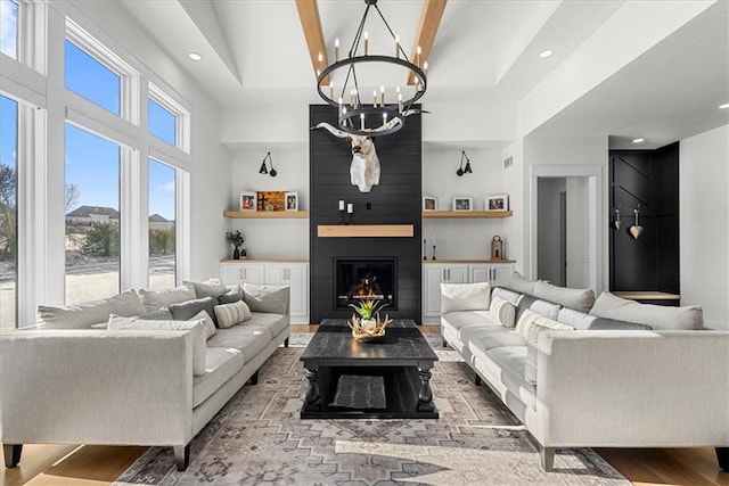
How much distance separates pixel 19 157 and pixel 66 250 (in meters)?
0.74

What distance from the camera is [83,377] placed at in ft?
6.54

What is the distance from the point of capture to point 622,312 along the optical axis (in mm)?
2410

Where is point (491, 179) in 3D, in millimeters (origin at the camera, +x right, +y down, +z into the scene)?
(2067, -1038, 6199)

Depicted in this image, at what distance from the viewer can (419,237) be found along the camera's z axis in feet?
18.4

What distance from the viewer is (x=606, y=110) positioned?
4328mm

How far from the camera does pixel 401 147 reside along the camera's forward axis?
5.59m

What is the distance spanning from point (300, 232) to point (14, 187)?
394 centimetres

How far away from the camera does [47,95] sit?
103 inches

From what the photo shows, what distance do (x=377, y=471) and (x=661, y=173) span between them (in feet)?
21.8

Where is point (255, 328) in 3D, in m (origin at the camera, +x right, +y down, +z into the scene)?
(-0.99, 0.78, 3.48)

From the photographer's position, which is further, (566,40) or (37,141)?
(566,40)

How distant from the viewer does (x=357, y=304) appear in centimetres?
566

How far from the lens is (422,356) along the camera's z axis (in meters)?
2.67

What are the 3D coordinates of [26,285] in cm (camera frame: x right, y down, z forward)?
(-228, 28, 257)

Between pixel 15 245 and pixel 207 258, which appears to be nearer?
pixel 15 245

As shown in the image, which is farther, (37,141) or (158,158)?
(158,158)

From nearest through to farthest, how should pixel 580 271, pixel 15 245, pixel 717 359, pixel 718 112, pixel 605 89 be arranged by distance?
pixel 717 359
pixel 15 245
pixel 605 89
pixel 718 112
pixel 580 271

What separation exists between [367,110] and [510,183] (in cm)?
363

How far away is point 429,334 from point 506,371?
2.59 meters

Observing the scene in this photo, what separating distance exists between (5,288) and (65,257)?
462 millimetres

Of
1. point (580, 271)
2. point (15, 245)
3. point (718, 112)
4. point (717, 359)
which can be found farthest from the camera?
point (580, 271)

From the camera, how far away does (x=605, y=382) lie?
1982 millimetres
